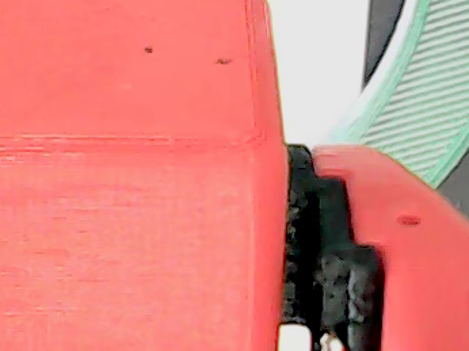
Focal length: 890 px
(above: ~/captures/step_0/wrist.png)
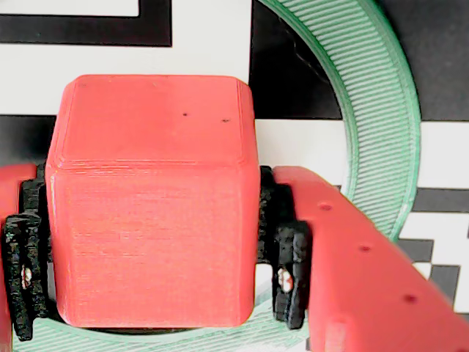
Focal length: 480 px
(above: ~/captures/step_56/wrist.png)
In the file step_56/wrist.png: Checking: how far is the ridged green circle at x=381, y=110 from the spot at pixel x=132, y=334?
0.049 m
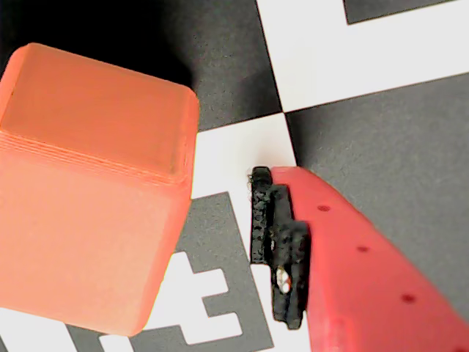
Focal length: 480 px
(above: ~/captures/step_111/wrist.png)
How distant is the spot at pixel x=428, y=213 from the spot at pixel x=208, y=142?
0.032 m
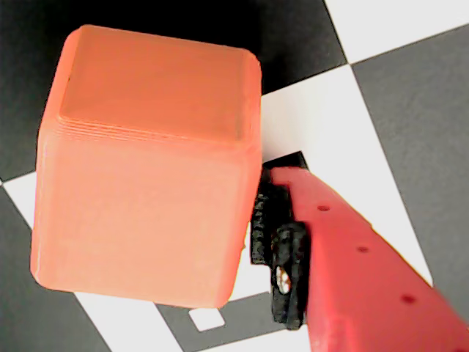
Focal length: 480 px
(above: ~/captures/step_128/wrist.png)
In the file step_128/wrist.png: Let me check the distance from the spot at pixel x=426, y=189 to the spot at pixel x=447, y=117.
0.011 m
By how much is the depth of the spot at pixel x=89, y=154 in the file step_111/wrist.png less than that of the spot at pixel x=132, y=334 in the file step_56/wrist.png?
0.024 m
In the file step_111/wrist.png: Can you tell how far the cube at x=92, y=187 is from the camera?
0.049 m
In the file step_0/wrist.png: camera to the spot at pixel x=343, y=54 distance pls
0.076 m
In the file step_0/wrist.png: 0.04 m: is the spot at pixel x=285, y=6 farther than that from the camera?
Yes
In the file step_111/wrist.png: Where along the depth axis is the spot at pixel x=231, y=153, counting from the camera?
0.065 m
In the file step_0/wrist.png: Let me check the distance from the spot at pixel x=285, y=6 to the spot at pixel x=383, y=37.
0.009 m
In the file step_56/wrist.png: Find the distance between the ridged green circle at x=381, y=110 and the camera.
0.060 m
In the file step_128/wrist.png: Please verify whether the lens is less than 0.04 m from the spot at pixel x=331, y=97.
No
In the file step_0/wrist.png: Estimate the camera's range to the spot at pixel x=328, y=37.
0.075 m
